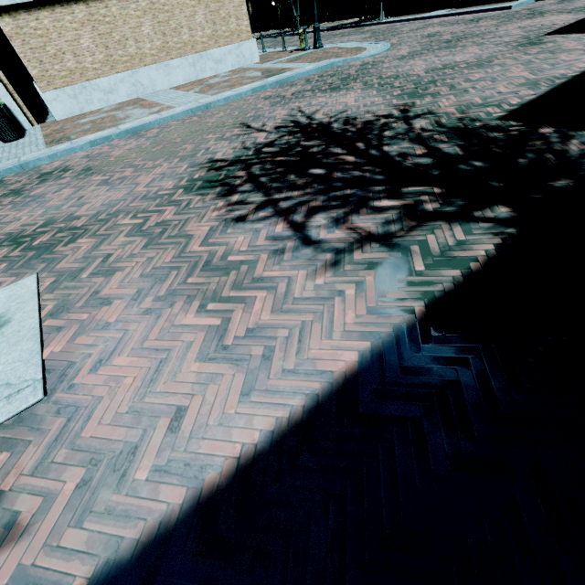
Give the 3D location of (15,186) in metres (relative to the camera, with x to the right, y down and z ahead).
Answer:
(-5.88, -2.24, 6.22)

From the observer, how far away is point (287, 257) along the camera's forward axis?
2941 millimetres

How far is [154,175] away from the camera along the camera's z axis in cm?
531

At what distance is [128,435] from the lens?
1874 millimetres

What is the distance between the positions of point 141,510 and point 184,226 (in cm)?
304

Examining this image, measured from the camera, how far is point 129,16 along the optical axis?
11062 mm

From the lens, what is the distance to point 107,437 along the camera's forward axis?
189 centimetres

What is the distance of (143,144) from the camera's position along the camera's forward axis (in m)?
7.00

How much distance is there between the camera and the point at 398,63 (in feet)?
29.9

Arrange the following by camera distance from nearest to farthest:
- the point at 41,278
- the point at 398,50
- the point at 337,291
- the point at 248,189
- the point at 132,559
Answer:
the point at 132,559 < the point at 337,291 < the point at 41,278 < the point at 248,189 < the point at 398,50

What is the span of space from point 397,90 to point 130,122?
7395 mm

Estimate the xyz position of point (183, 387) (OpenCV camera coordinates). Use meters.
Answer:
(-0.77, 0.67, 2.06)

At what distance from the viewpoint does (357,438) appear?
1645 millimetres

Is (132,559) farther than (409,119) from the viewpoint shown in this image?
No

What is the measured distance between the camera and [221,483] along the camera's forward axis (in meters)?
1.59

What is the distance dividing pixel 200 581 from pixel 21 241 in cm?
498

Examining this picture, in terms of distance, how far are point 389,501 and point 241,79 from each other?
13439mm

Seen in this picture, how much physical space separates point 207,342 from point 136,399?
62cm

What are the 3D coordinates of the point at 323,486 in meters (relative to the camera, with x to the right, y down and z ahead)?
(0.16, 1.00, 1.51)

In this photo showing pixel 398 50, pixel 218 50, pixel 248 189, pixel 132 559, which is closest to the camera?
pixel 132 559

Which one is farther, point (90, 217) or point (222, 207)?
point (90, 217)

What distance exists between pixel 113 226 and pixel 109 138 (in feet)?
17.7

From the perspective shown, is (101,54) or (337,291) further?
(101,54)
